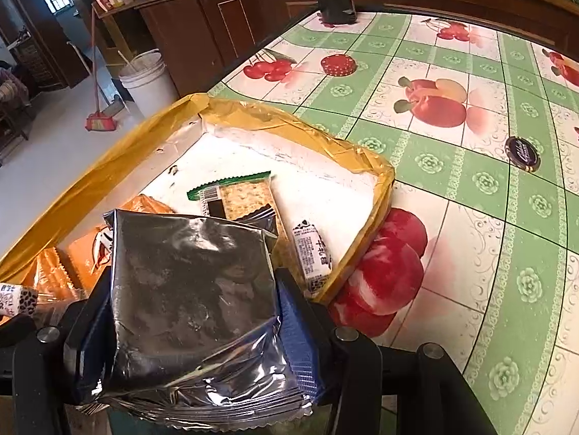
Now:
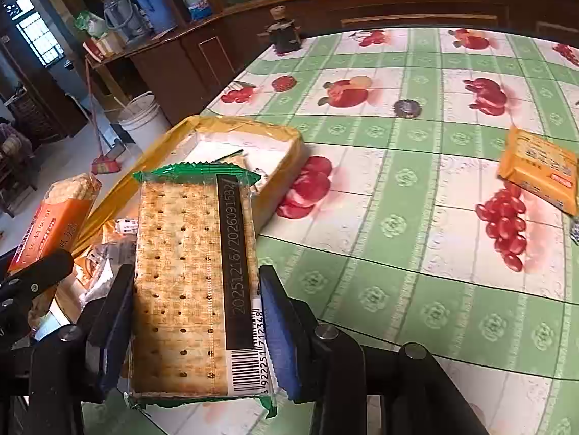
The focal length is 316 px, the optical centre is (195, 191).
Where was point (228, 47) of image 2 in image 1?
[252, 12]
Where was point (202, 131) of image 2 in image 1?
[212, 121]
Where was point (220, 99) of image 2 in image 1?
[243, 71]
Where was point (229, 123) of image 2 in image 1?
[259, 118]
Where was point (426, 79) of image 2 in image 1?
[534, 112]
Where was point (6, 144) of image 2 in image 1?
[1, 90]
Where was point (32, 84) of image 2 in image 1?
[37, 30]
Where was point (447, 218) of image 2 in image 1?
[563, 371]
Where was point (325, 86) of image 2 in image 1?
[401, 83]
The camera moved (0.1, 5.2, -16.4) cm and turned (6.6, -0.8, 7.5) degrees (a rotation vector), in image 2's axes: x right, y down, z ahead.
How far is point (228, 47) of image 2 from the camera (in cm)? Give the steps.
In image 1: (252, 12)
Lens distortion: too large to triangulate
Depth: about 145.1 cm
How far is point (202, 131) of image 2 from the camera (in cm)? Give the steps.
In image 1: (212, 121)
Lens distortion: small
Without the rotation = (212, 121) rotated by (-6.6, 0.8, -7.5) degrees = (209, 156)
Disparity in y = 156 - 131 = 25 px
Pixels from centre = 156 - 191 = -35 px
Depth = (focal length * move down - pixels from centre * move ahead) / disparity = (316 * 5.2 - (-35) * (-16.4)) / 25 = (1643.2 - 574) / 25 = 1069.2 / 25 = 42.8 cm
